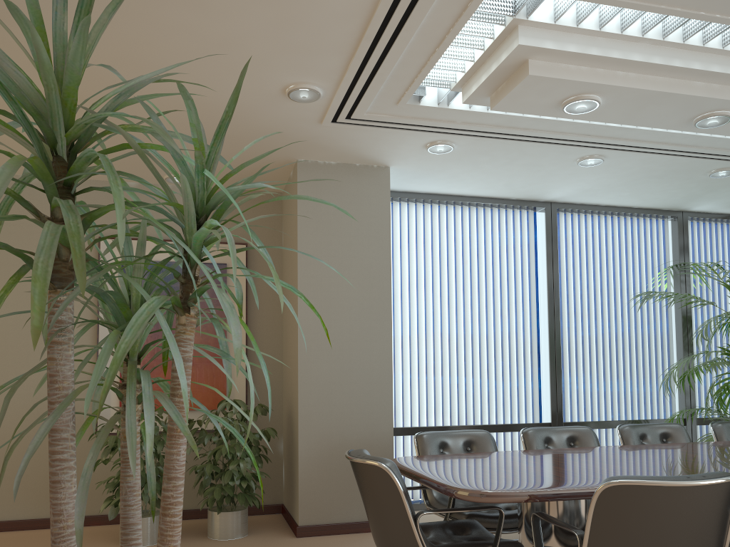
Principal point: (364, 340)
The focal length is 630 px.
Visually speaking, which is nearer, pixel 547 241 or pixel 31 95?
pixel 31 95

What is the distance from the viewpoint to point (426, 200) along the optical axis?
20.2 feet

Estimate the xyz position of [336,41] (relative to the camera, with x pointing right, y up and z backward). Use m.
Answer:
(-0.15, 1.59, -3.35)

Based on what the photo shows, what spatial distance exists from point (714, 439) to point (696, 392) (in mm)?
1973

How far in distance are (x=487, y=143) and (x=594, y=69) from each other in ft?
4.61

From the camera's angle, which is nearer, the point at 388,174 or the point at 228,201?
the point at 228,201

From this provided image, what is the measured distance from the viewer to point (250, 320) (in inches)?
232

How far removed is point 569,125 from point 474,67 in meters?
1.20

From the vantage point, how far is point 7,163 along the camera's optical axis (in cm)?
93

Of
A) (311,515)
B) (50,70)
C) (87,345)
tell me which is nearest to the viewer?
(50,70)

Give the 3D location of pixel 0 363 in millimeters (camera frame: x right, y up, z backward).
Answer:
(-3089, -197, -5326)

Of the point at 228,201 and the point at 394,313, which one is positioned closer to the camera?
the point at 228,201

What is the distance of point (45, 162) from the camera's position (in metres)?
1.14

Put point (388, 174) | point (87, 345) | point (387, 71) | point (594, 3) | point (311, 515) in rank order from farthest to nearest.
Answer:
1. point (388, 174)
2. point (311, 515)
3. point (387, 71)
4. point (594, 3)
5. point (87, 345)

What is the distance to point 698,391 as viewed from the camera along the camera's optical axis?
697 centimetres

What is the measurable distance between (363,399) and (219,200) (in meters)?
4.05

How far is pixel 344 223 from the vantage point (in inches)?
205

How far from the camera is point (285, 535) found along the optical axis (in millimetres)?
5026

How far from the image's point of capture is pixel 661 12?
3100 millimetres

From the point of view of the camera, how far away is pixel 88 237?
1.04 m

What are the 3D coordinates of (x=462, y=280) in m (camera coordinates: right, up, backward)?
(0.97, 0.60, -6.29)

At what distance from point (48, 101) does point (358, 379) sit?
4154 mm

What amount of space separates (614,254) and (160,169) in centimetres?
467
